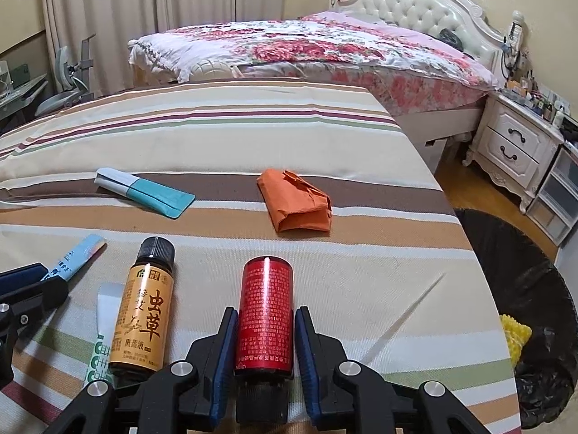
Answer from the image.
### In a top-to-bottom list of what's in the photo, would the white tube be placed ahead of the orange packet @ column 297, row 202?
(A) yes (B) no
(B)

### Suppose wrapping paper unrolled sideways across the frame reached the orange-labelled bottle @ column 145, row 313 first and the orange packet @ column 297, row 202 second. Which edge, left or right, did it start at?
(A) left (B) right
(A)

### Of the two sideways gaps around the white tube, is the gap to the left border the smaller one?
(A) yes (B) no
(A)

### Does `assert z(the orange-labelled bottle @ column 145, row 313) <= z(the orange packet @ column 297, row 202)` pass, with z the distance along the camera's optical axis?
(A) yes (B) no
(A)

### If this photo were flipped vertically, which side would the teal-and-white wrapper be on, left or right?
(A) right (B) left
(B)

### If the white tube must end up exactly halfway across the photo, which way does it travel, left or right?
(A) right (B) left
(A)

